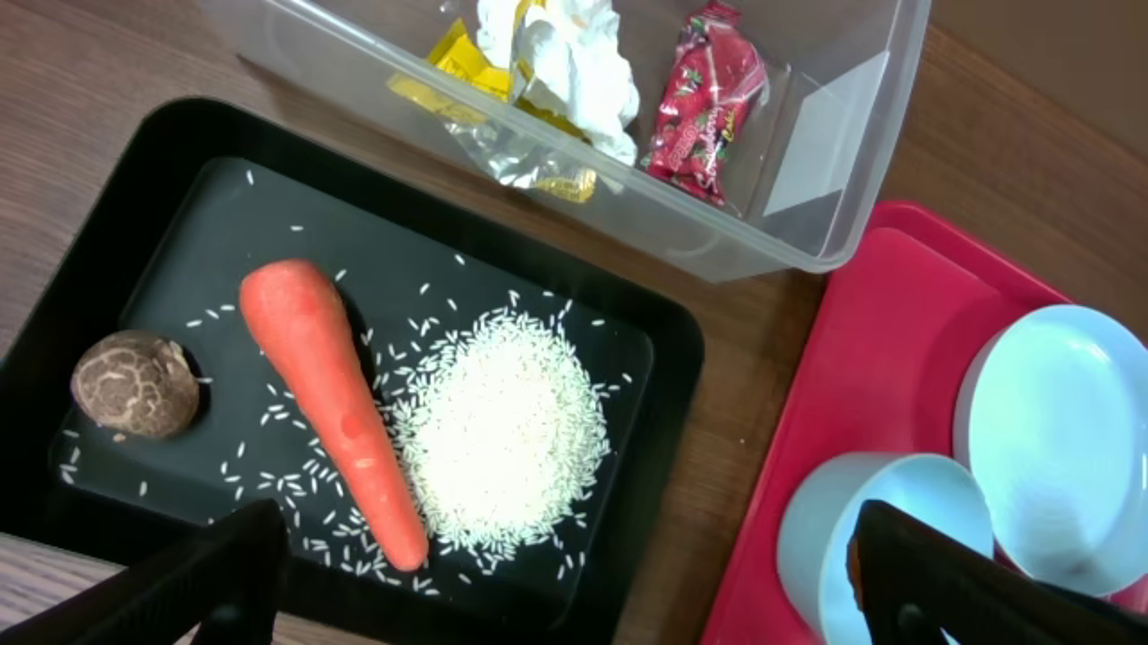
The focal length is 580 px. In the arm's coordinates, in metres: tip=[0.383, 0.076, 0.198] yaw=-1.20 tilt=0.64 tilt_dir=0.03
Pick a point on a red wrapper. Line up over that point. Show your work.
Red wrapper: pixel (720, 68)
Spot straight below the gripper: (471, 446)
Error right in the image ~ 0.124 m
Error up in the image ~ 0.204 m
Image right, in the arm's axes = (cos(yaw), sin(yaw)) = (cos(-1.20), sin(-1.20)) = (0.362, -0.932)
Image up, in the arm's axes = (-sin(yaw), cos(yaw)) = (0.932, 0.362)
Move = error right * image right + error up * image up = 0.124 * (0.362, -0.932) + 0.204 * (0.932, 0.362) = (0.235, -0.042) m
Target = tip + move = (0.383, 0.076) + (0.235, -0.042) = (0.618, 0.034) m
Distance to move = sqrt(0.235**2 + (-0.042)**2) = 0.239 m
Already lined up (within 0.02 m)? 0.239 >= 0.02, so no
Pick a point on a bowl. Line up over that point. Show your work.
Bowl: pixel (922, 482)
Spot straight below the gripper: (471, 446)
Error right in the image ~ 0.247 m
Error up in the image ~ -0.021 m
Image right, in the arm's axes = (cos(yaw), sin(yaw)) = (cos(-1.20), sin(-1.20)) = (0.362, -0.932)
Image up, in the arm's axes = (-sin(yaw), cos(yaw)) = (0.932, 0.362)
Move = error right * image right + error up * image up = 0.247 * (0.362, -0.932) + (-0.021) * (0.932, 0.362) = (0.070, -0.238) m
Target = tip + move = (0.383, 0.076) + (0.070, -0.238) = (0.453, -0.162) m
Distance to move = sqrt(0.070**2 + (-0.238)**2) = 0.248 m
Already lined up (within 0.02 m)? 0.248 >= 0.02, so no
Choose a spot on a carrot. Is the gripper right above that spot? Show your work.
Carrot: pixel (289, 296)
Spot straight below the gripper: (471, 446)
Error right in the image ~ -0.081 m
Error up in the image ~ 0.064 m
Image right, in the arm's axes = (cos(yaw), sin(yaw)) = (cos(-1.20), sin(-1.20)) = (0.362, -0.932)
Image up, in the arm's axes = (-sin(yaw), cos(yaw)) = (0.932, 0.362)
Move = error right * image right + error up * image up = -0.081 * (0.362, -0.932) + 0.064 * (0.932, 0.362) = (0.030, 0.099) m
Target = tip + move = (0.383, 0.076) + (0.030, 0.099) = (0.413, 0.175) m
Distance to move = sqrt(0.030**2 + 0.099**2) = 0.103 m
Lined up (within 0.02 m)? 0.103 >= 0.02, so no
